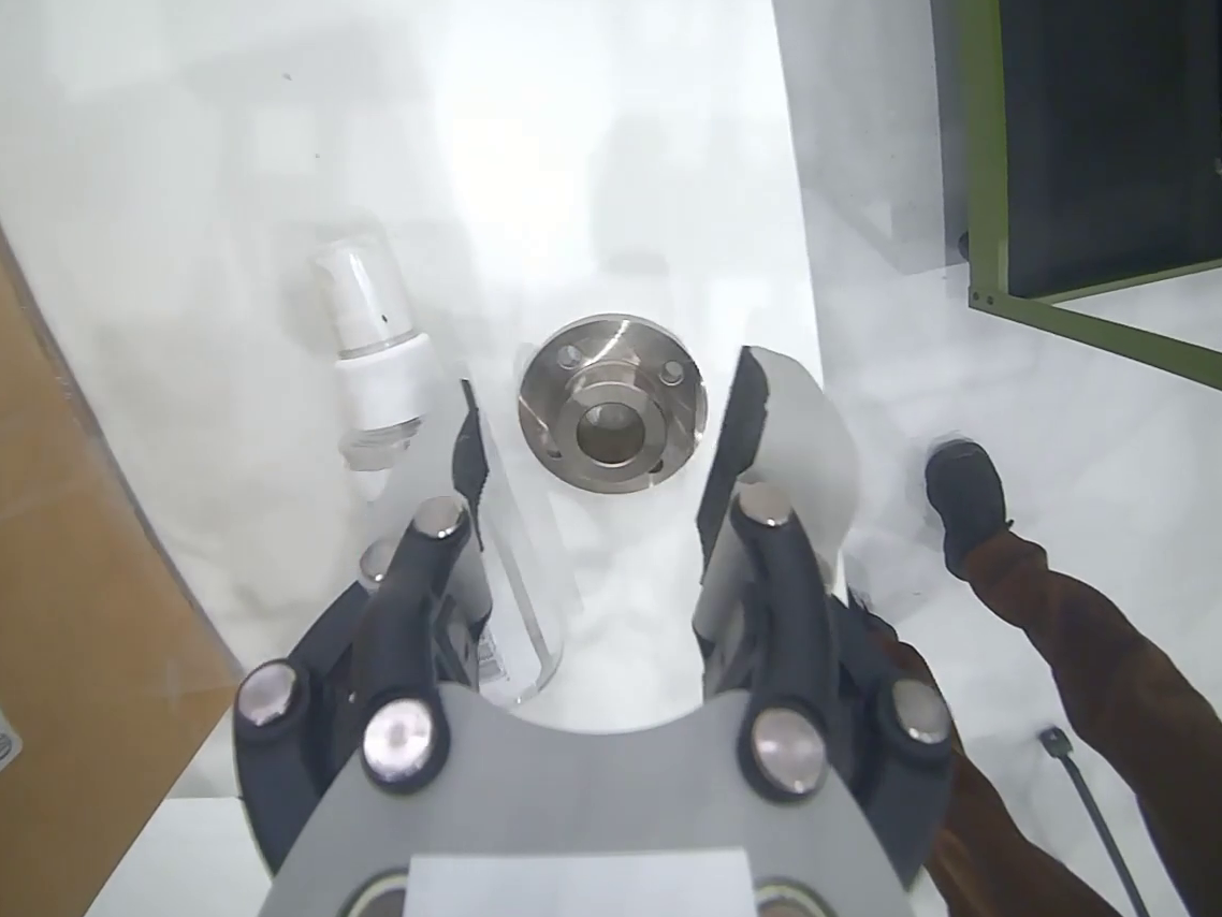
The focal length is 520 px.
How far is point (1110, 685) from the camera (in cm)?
52.9
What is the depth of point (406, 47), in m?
0.131
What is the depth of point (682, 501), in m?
0.173
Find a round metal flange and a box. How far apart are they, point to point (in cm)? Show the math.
Round metal flange: at (612, 397), depth ≈ 14.0 cm
Box: at (83, 677), depth ≈ 16.0 cm
Offset in the image plane ≈ 20.4 cm
Depth offset = 16.0 - 14.0 = 2.0 cm
Distance = √(offset in the image plane² + depth offset²) = √(20.4² + 2.0²) = 20.5 cm
